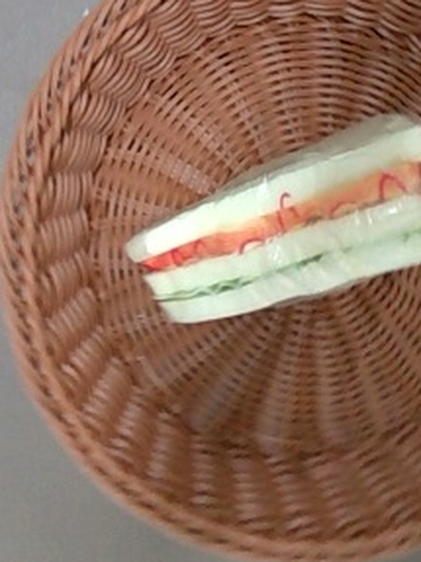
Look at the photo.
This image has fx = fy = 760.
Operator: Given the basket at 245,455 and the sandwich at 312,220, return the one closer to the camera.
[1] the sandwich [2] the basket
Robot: [1]
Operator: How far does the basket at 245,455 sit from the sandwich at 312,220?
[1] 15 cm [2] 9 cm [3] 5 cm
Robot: [1]
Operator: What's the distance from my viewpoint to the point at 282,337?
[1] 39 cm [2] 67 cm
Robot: [1]
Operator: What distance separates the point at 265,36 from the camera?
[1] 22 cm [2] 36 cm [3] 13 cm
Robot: [2]
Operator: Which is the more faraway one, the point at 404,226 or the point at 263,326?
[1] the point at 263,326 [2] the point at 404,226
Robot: [1]
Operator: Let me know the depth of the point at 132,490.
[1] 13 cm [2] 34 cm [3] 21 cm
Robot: [2]
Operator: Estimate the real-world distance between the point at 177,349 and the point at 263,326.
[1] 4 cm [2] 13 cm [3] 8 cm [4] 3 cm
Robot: [1]
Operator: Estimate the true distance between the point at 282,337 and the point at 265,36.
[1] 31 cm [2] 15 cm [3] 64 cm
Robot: [2]
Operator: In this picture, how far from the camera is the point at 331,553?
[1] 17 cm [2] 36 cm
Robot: [2]
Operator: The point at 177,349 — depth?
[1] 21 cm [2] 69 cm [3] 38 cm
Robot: [3]
